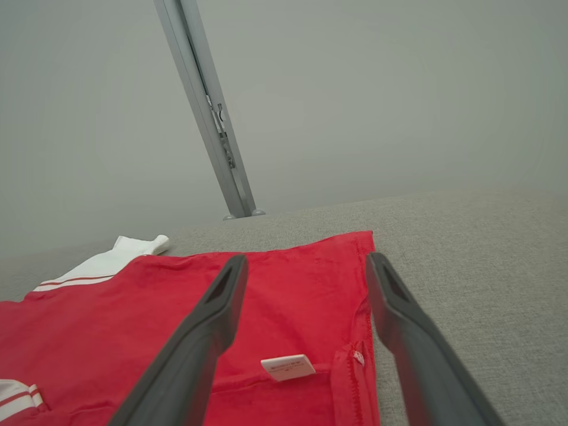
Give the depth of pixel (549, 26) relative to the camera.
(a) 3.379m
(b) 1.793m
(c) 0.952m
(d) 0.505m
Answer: (d)
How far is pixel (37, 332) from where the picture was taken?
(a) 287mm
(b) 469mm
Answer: (a)
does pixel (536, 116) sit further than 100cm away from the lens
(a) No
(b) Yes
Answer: (a)
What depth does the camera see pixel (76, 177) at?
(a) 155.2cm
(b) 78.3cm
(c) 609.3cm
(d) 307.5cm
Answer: (b)
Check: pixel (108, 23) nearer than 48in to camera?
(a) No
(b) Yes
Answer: (b)
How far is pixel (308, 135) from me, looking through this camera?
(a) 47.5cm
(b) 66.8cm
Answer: (b)
